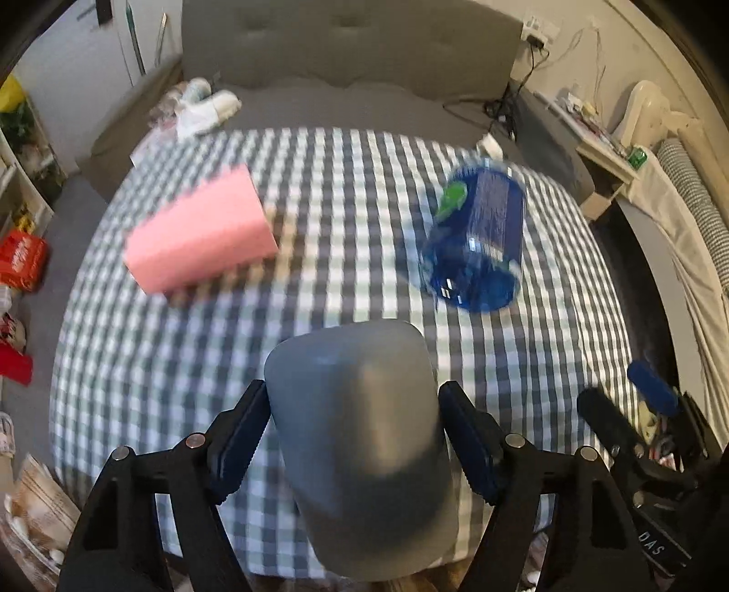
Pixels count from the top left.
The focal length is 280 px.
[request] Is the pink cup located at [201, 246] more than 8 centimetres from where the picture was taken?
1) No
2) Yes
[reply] 2
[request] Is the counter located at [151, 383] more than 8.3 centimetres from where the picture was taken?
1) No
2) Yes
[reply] 2
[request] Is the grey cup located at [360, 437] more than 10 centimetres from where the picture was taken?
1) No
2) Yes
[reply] 1
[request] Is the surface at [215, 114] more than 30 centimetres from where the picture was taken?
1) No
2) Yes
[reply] 2
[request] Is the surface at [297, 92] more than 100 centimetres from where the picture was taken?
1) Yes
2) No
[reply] 2
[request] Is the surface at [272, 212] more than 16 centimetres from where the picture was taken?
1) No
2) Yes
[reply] 2
